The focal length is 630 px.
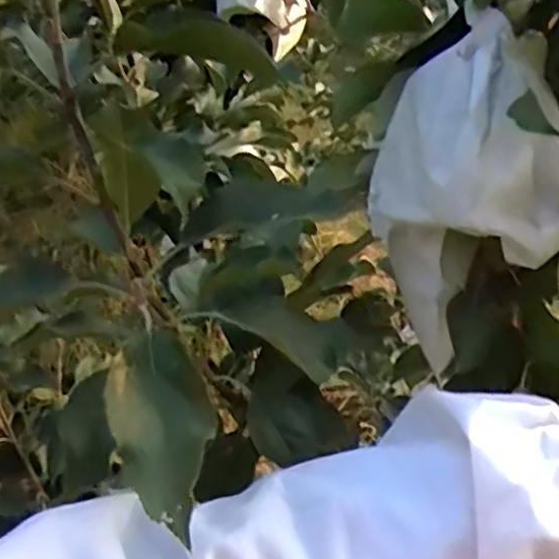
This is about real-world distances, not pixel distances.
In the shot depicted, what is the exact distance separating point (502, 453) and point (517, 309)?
150 mm

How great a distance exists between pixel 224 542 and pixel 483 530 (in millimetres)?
98

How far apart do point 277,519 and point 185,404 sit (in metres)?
0.062

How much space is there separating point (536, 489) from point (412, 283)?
179mm

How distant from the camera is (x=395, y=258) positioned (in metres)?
0.392

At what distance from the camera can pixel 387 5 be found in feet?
1.110

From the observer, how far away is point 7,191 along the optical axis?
7.389 feet

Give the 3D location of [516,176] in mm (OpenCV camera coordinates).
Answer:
(116, -50, 305)

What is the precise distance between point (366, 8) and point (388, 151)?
80mm

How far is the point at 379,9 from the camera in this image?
337 mm

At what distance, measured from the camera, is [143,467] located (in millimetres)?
232

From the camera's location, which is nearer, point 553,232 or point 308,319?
point 553,232

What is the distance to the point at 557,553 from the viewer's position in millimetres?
238

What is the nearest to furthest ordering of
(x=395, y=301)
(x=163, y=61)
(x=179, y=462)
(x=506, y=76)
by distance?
(x=179, y=462) → (x=506, y=76) → (x=395, y=301) → (x=163, y=61)

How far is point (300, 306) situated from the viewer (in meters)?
0.424

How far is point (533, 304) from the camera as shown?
0.371 m

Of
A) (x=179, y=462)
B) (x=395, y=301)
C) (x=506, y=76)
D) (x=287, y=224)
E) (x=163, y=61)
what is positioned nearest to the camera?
(x=179, y=462)

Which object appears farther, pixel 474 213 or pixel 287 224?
pixel 287 224

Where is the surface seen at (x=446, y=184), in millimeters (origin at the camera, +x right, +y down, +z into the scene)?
(84, -48, 313)

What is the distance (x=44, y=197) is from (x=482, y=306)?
1.871 m

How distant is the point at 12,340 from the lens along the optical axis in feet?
2.233

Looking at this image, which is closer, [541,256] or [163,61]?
[541,256]

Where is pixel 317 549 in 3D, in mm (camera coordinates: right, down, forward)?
(15, 106, 249)
